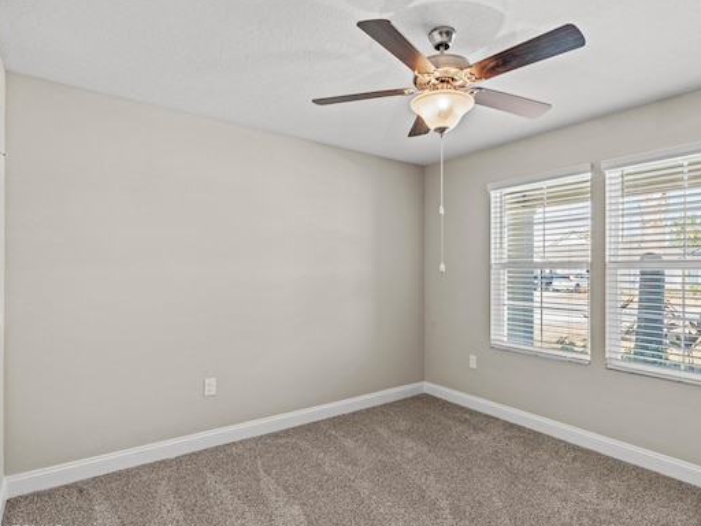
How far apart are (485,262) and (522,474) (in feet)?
5.87

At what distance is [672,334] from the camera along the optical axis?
273 centimetres

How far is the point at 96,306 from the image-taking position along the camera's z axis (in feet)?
9.51

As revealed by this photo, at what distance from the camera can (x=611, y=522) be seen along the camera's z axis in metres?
2.23

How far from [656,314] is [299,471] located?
2503 mm

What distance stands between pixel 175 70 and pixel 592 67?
7.39 feet

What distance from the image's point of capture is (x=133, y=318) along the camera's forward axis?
303 cm

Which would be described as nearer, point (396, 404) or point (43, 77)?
point (43, 77)

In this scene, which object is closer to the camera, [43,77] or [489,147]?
[43,77]

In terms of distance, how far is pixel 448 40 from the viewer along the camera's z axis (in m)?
2.07

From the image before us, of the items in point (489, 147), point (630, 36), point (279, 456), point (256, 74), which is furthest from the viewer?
point (489, 147)

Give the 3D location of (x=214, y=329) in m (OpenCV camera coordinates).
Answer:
(-0.97, 0.48, 3.34)

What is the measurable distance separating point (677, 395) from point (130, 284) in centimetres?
351

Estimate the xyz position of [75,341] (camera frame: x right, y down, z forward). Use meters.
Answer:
(-1.63, 0.47, 2.84)

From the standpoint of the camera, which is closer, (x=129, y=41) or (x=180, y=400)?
(x=129, y=41)

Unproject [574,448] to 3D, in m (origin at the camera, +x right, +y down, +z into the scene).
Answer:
(1.60, 1.32, 3.13)

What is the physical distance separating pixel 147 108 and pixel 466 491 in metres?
3.10

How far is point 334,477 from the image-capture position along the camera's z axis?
2.80m

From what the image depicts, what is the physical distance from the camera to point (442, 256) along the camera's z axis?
173 inches

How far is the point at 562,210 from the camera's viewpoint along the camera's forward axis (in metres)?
3.39

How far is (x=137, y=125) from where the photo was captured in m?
3.04

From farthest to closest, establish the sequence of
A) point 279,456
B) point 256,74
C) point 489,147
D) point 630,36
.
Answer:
point 489,147
point 279,456
point 256,74
point 630,36

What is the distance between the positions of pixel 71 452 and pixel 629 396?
3.53m
